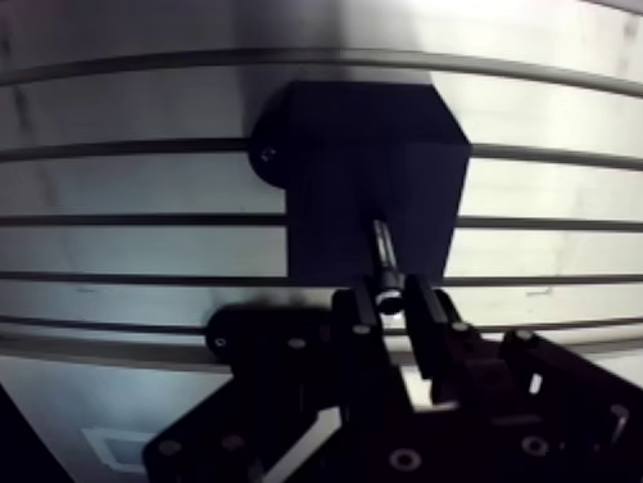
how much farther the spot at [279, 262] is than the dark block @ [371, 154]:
12.4 cm
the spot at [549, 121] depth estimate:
25.4 cm
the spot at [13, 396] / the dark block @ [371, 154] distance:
41.6 cm
